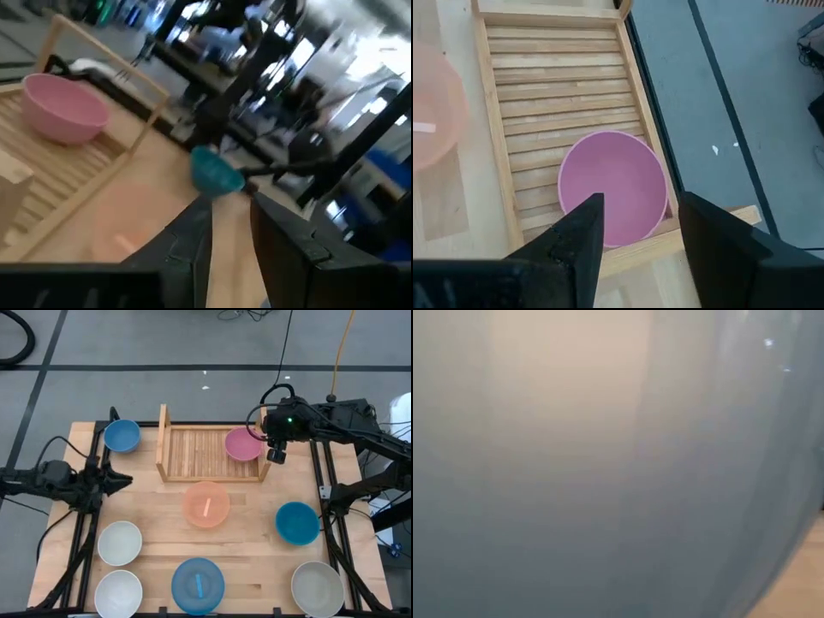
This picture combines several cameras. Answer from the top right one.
**Question:** Compared with the jaws, is the pink bowl located at (613,184) on the left or the right?
**Answer:** left

**Question:** How far forward until the jaws are level with the pink bowl located at (613,184)? Use centimeters. Round it.
**Answer:** 27

